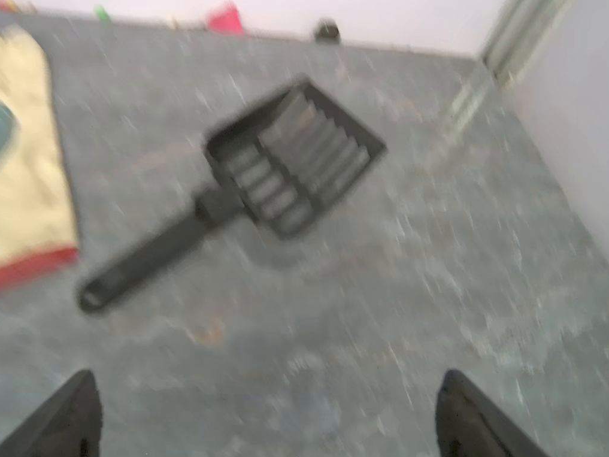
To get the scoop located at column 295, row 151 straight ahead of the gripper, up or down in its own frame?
down

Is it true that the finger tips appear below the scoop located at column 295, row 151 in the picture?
yes

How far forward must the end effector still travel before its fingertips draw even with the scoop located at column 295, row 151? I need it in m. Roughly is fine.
0.24

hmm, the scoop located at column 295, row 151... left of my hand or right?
right

